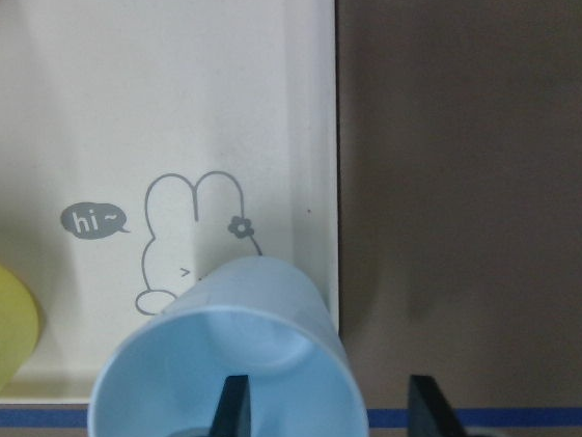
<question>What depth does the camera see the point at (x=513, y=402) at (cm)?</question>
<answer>21.6 centimeters</answer>
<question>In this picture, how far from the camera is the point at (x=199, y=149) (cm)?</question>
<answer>19.7 centimeters</answer>
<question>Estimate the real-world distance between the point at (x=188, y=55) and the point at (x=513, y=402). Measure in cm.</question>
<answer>20.6 centimeters</answer>
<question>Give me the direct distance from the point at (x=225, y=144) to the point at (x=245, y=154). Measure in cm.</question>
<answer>0.9 centimeters</answer>
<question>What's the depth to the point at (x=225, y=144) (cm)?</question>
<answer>19.6 centimeters</answer>
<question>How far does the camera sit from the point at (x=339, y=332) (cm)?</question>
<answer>21.3 centimeters</answer>
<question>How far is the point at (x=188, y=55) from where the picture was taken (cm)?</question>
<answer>19.0 centimeters</answer>
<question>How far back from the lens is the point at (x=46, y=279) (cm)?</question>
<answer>21.3 centimeters</answer>
